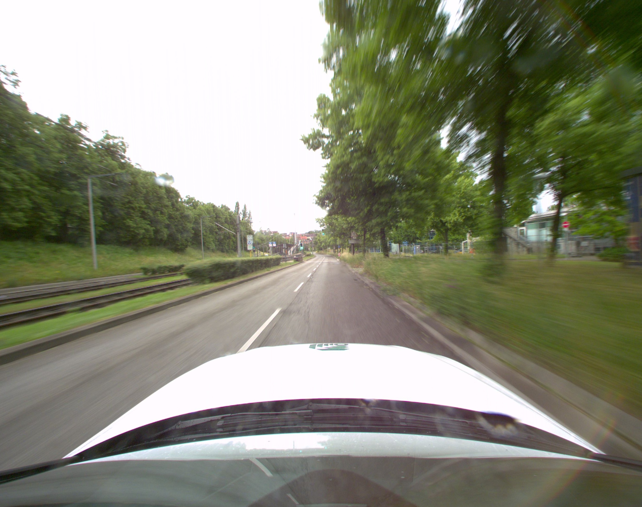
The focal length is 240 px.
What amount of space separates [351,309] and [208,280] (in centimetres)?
841

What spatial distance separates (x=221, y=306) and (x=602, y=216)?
28.5 m

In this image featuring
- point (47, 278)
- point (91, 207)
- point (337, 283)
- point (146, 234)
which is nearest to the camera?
point (337, 283)

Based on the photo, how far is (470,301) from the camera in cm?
370

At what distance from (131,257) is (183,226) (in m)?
17.2

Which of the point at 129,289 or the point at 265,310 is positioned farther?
the point at 129,289

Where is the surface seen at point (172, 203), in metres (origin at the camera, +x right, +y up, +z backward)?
(-30.98, 9.73, -48.66)

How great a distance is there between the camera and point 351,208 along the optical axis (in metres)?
14.4

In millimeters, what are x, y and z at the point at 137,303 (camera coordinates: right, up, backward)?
(-5793, -1562, -7383)

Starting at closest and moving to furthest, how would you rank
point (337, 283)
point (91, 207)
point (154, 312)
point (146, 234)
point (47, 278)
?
point (154, 312) → point (337, 283) → point (47, 278) → point (91, 207) → point (146, 234)

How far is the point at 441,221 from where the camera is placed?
98.8ft

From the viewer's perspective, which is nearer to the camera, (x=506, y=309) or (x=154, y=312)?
(x=506, y=309)

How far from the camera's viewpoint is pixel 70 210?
2693 centimetres

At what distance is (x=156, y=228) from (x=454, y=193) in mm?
46785

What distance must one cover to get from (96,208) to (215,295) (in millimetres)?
33025

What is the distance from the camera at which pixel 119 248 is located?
116ft

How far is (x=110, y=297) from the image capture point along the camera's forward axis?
34.0ft

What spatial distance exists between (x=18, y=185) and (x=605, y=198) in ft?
142

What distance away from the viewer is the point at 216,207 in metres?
76.5

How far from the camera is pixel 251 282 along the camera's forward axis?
13166mm

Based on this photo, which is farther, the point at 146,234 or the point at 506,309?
the point at 146,234

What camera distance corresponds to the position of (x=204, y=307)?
23.0 ft

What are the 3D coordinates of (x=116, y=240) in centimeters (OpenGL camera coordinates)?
(-3079, 162, -3540)
